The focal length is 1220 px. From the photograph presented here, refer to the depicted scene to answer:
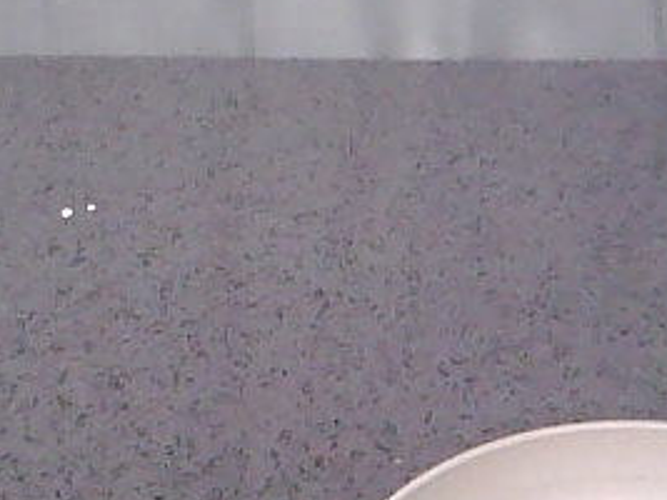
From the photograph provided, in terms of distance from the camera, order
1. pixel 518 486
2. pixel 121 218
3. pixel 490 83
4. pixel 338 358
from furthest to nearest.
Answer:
pixel 490 83
pixel 121 218
pixel 338 358
pixel 518 486

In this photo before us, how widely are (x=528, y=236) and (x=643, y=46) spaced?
0.232 metres

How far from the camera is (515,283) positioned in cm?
52.5

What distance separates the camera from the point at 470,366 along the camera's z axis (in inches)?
18.77

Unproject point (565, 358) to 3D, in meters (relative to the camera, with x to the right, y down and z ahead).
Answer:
(0.091, 0.042, 0.482)

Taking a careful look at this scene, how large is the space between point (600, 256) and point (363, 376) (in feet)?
0.454

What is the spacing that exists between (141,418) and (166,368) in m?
0.029

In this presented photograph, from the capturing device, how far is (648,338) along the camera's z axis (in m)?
0.493

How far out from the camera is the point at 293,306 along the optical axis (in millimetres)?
508

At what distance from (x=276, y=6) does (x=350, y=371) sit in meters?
0.314

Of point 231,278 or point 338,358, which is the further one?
point 231,278

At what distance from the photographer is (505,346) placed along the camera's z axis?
0.488 meters

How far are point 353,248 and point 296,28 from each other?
226mm

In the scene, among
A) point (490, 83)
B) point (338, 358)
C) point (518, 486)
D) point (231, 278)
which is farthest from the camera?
point (490, 83)

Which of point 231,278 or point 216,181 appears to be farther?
point 216,181

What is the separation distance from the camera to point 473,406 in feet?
1.500

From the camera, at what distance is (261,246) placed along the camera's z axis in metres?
0.547

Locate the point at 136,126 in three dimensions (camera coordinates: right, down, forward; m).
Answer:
(-0.105, -0.066, 0.648)

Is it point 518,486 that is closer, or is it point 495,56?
point 518,486

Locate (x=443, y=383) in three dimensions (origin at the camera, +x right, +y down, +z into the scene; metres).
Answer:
(0.042, 0.050, 0.468)

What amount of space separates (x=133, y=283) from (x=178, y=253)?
29 millimetres

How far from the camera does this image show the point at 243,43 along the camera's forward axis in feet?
2.395

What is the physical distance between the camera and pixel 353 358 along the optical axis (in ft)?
1.575
